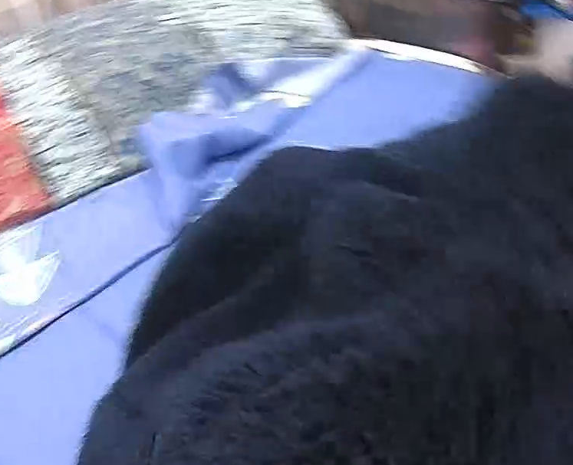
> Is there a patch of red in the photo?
Yes, at the left edge.
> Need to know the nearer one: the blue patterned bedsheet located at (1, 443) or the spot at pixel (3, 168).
the blue patterned bedsheet located at (1, 443)
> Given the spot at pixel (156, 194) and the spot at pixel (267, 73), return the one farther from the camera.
the spot at pixel (267, 73)
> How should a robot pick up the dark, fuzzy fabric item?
Pinch a raised fold of it and lift slowly so the fabric underneath isn't dragged along.
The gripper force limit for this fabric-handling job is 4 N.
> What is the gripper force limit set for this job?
The gripper force limit is 4 N.
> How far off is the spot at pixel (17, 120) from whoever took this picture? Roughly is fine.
518 millimetres
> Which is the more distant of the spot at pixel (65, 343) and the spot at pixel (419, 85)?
the spot at pixel (419, 85)
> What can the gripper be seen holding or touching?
No gripper is clearly visible in the photo, so it can't be seen holding or touching anything.
